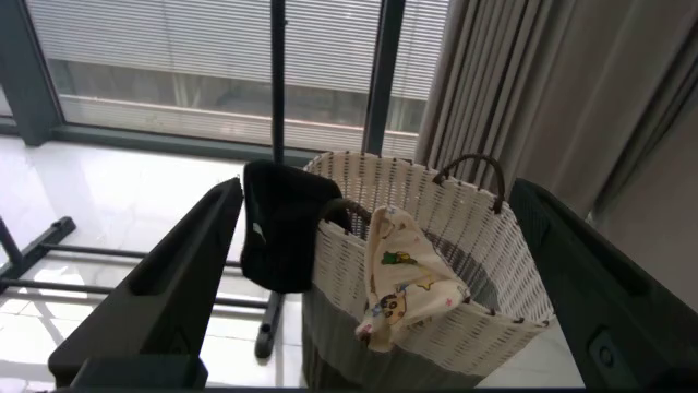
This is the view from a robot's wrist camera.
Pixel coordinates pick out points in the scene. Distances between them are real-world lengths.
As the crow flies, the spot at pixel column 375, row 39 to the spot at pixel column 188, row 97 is 83.3 cm.
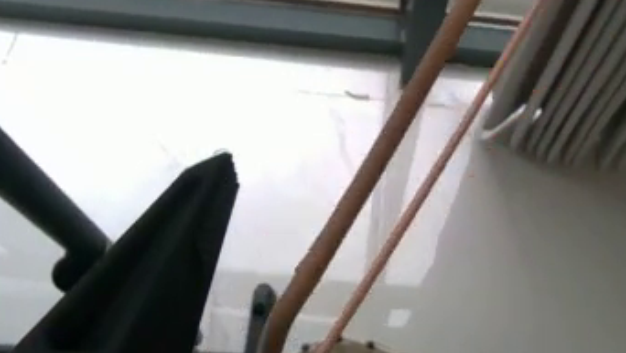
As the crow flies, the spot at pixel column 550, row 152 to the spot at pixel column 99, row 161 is 89.0 cm.
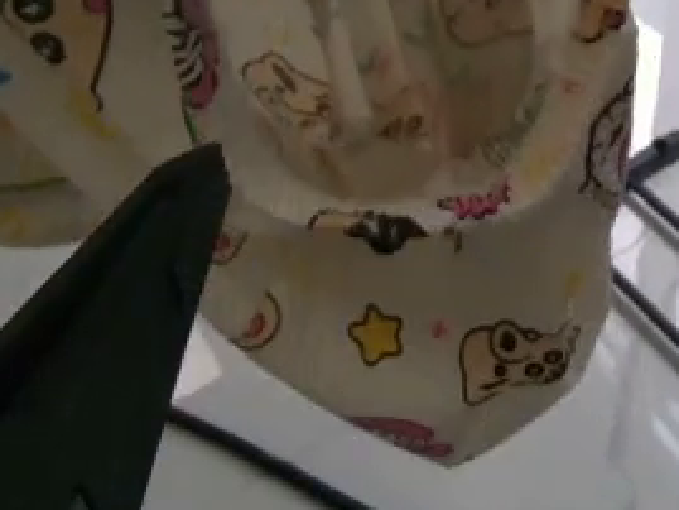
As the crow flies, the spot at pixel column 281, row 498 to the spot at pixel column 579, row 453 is 40.5 cm.
